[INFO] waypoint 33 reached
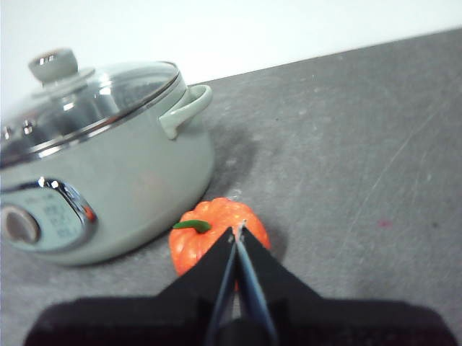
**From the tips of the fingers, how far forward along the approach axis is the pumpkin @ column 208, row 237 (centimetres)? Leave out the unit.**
10.0

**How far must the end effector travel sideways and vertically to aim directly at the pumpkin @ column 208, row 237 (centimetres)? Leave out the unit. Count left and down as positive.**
2.1, 6.5

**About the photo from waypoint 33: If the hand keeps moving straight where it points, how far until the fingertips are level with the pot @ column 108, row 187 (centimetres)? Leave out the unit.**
14.7

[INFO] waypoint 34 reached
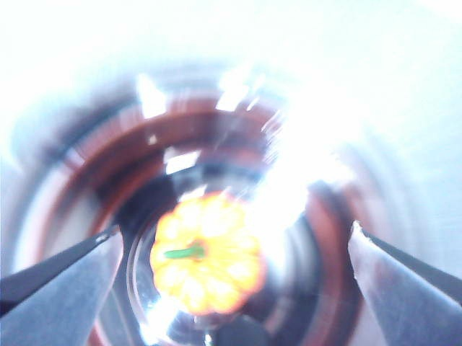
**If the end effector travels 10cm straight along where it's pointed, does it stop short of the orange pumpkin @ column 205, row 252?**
no

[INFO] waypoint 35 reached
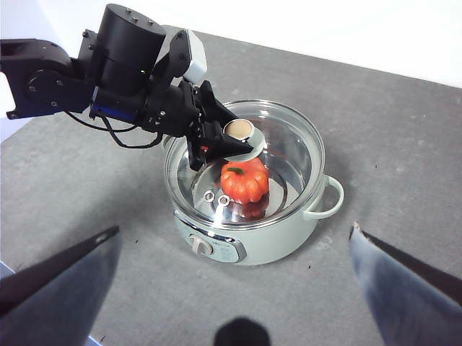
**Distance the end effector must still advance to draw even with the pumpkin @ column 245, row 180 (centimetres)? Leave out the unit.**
34.7

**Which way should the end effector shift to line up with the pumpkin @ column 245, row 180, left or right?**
right

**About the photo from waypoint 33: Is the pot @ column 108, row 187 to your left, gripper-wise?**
yes

